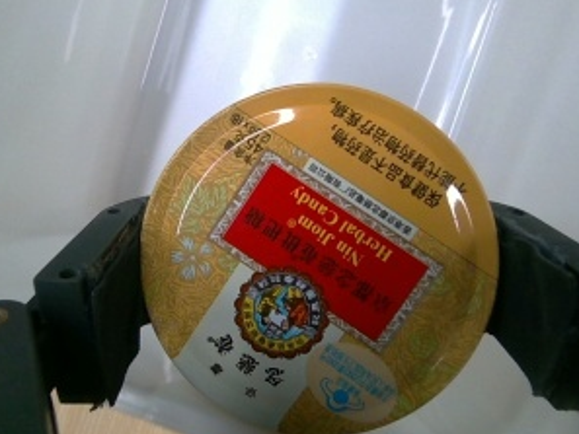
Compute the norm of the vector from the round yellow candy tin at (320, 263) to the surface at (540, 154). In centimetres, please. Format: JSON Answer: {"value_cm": 16.9}
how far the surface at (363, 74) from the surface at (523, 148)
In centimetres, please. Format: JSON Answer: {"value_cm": 8.1}
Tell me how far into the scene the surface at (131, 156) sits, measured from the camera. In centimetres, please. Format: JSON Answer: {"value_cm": 20.9}
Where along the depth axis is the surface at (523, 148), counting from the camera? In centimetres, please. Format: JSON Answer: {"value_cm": 20.1}
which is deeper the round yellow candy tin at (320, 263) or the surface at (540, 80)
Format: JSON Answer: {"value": "surface at (540, 80)"}
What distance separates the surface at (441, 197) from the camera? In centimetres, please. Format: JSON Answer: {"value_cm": 7.5}
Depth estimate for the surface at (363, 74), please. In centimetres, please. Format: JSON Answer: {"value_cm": 20.2}
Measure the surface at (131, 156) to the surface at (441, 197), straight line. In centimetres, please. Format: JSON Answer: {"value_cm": 17.3}
